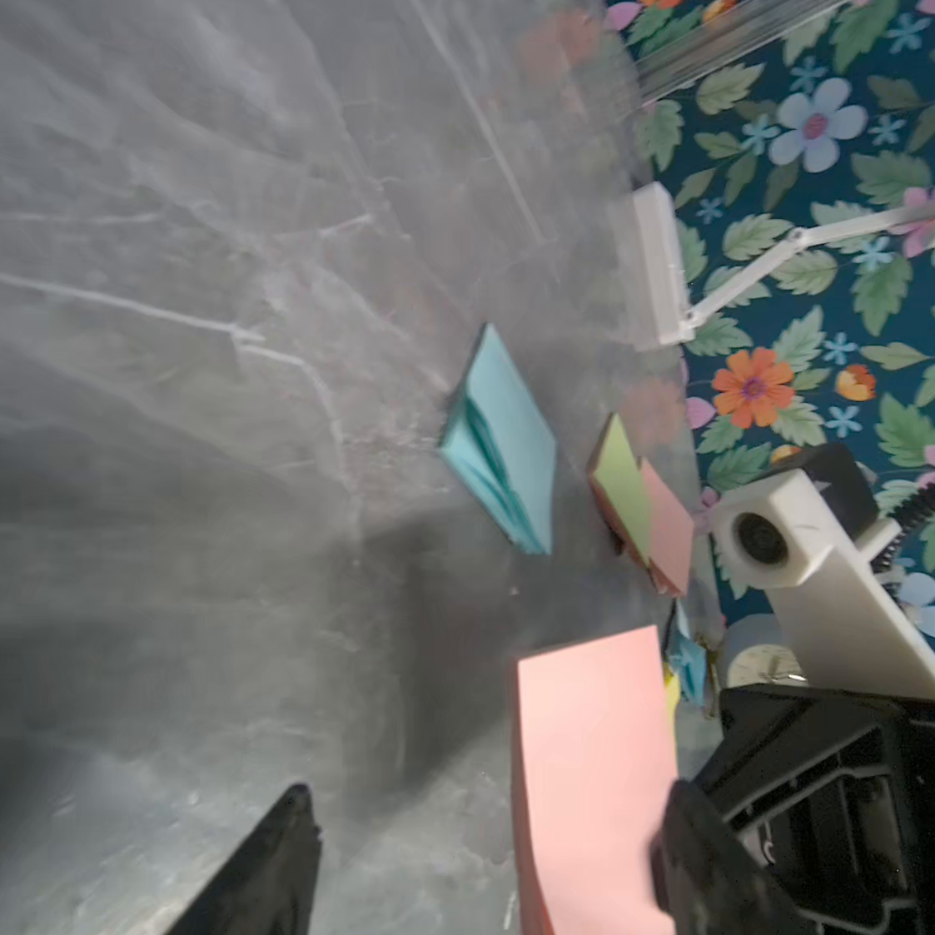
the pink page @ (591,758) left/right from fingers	Right: 2.2 cm
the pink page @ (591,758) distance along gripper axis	3.4 cm
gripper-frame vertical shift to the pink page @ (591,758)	Down: 3.1 cm
